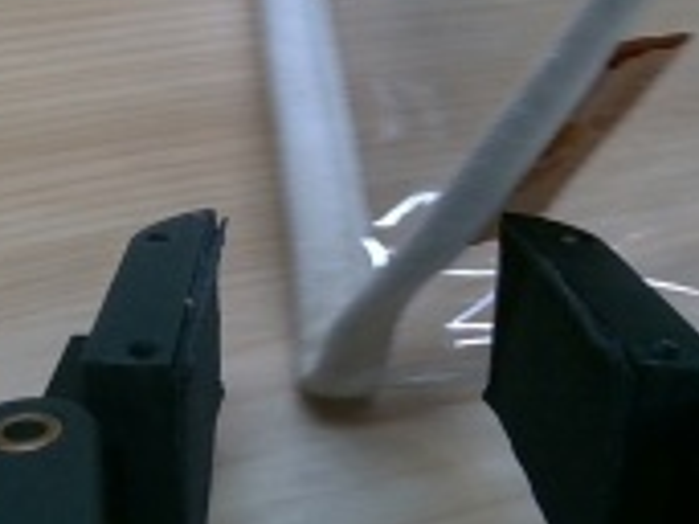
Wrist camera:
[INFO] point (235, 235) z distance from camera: 13.5 centimetres.
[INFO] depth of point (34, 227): 13.3 centimetres.
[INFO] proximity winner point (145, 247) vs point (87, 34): Point (145, 247).
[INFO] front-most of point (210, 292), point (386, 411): Point (210, 292).
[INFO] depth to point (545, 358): 8.7 centimetres.
